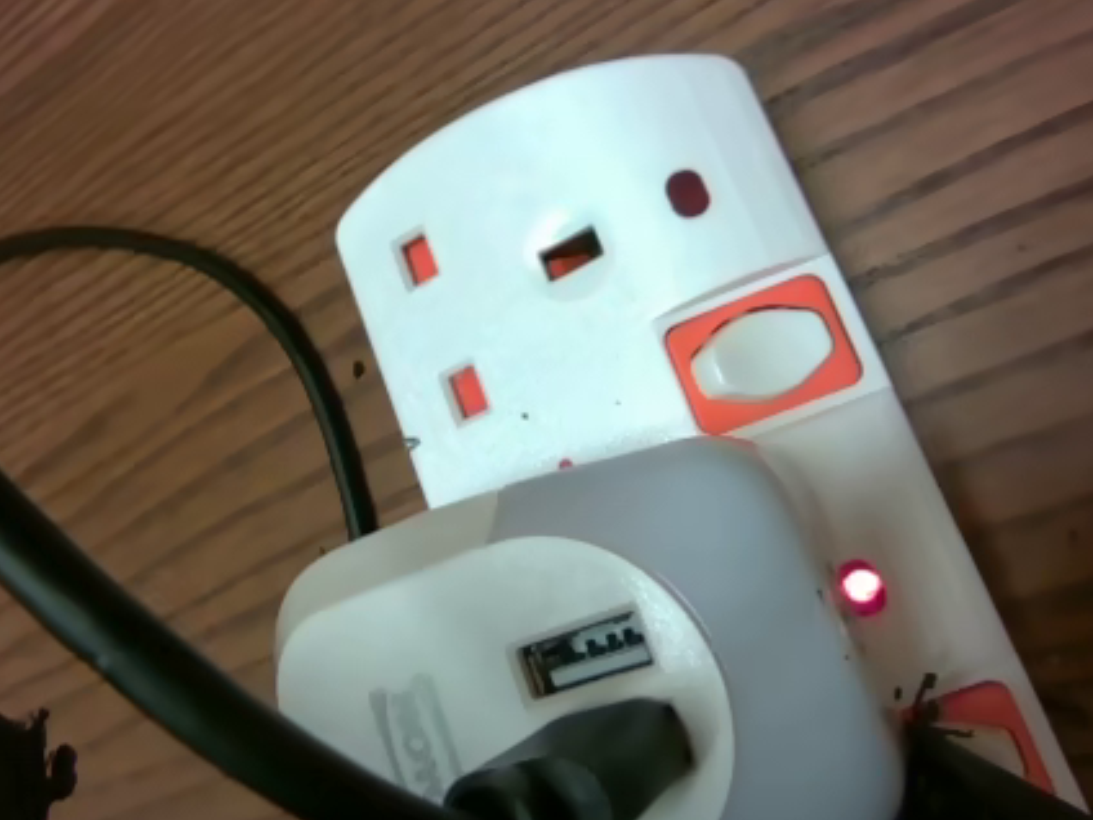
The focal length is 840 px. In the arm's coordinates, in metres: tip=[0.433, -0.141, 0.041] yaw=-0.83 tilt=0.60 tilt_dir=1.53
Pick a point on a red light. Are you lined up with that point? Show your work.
Red light: at (862, 573)
Going straight down, the gripper lands at: (454, 760)
Gap right in the picture ≈ 0.042 m
Gap up in the picture ≈ 0.020 m
Picture right, in the arm's axes = (cos(yaw), sin(yaw)) = (cos(-0.83), sin(-0.83)) = (0.675, -0.738)
Picture up, in the arm's axes = (-sin(yaw), cos(yaw)) = (0.738, 0.675)
Move = gap right * picture right + gap up * picture up = 0.042 * (0.675, -0.738) + 0.020 * (0.738, 0.675) = (0.043, -0.017) m
New position = tip + move = (0.433, -0.141) + (0.043, -0.017) = (0.476, -0.158) m
Distance to move = sqrt(0.043^2 + (-0.017)^2) = 0.046 m
Lined up (within 0.02 m)? 0.046 >= 0.02, so no
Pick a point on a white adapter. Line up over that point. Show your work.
White adapter: at (609, 584)
Going straight down, the gripper lands at: (454, 760)
Gap right in the picture ≈ 0.020 m
Gap up in the picture ≈ 0.023 m
Picture right, in the arm's axes = (cos(yaw), sin(yaw)) = (cos(-0.83), sin(-0.83)) = (0.675, -0.738)
Picture up, in the arm's axes = (-sin(yaw), cos(yaw)) = (0.738, 0.675)
Move = gap right * picture right + gap up * picture up = 0.020 * (0.675, -0.738) + 0.023 * (0.738, 0.675) = (0.030, 0.001) m
New position = tip + move = (0.433, -0.141) + (0.030, 0.001) = (0.463, -0.140) m
Distance to move = sqrt(0.030^2 + 0.001^2) = 0.030 m
Lined up before moving (within 0.02 m)? 0.030 >= 0.02, so no
